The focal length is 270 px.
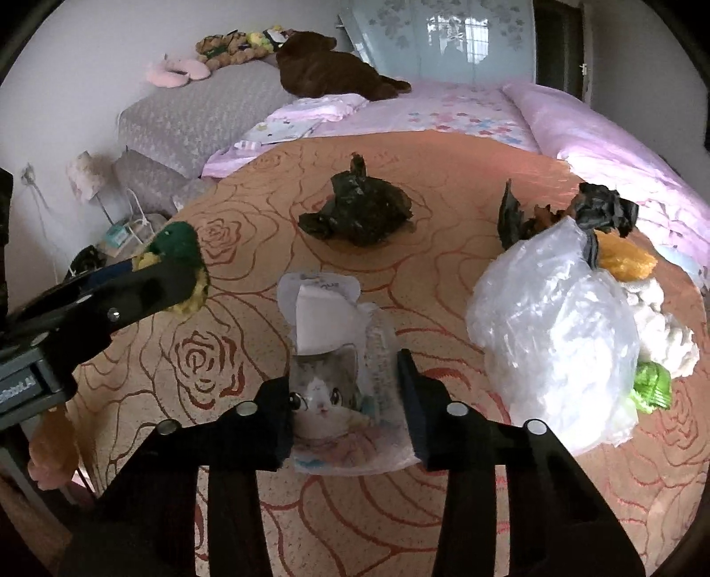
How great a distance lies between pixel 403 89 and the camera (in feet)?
4.205

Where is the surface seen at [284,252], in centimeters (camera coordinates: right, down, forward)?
(-5.0, -2.9, 19.5)

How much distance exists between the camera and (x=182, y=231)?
0.125 meters

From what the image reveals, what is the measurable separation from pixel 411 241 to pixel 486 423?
0.140 m

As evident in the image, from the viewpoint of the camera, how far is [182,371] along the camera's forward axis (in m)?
0.141

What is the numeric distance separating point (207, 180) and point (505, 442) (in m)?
0.986

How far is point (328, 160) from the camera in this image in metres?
0.293

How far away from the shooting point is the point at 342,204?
0.535 ft

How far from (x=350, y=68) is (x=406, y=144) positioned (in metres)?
1.295

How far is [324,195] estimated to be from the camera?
9.38 inches

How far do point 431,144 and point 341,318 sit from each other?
1.059 feet

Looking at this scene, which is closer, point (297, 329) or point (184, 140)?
point (297, 329)

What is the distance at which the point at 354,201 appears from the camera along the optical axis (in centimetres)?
15.1

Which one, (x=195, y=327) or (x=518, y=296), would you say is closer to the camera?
(x=518, y=296)

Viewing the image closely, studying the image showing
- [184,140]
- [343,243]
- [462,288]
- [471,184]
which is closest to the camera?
[462,288]

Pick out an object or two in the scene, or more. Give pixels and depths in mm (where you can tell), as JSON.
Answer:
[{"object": "fuzzy cloth", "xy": [178, 257]}, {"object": "green wrapper", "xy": [652, 386]}, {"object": "yellow scrap", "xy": [626, 261]}, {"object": "clear plastic bag", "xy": [555, 337]}, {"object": "crumpled black bag", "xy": [360, 212], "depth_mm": 157}]

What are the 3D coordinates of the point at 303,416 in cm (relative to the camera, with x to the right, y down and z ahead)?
(-1.7, 4.2, 8.5)

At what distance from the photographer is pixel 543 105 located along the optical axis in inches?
24.50
